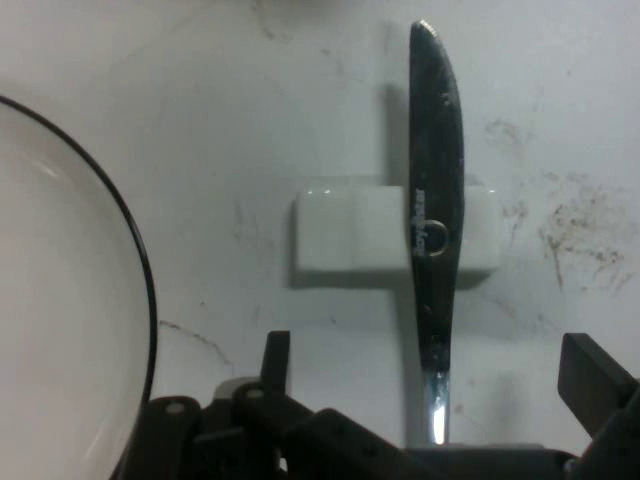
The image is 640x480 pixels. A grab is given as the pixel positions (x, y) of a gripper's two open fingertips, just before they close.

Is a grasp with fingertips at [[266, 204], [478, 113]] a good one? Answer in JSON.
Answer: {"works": true}

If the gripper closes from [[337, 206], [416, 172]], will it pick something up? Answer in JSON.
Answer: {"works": false, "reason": "too_narrow"}

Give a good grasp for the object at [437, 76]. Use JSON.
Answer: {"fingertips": [[274, 252], [508, 175]]}

